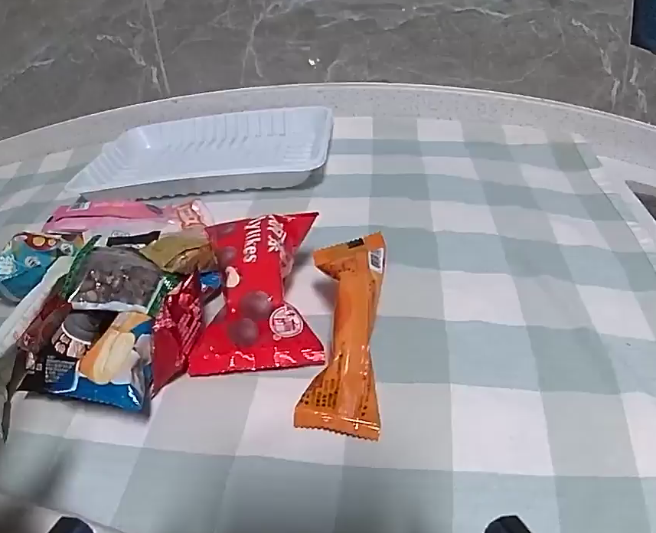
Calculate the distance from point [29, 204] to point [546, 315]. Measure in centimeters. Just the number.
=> 57
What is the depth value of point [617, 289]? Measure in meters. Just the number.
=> 0.31
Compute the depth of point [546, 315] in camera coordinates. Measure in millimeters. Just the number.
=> 286
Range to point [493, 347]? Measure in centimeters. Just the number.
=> 26
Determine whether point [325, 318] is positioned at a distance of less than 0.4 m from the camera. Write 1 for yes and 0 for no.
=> 1
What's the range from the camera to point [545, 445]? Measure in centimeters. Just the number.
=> 21
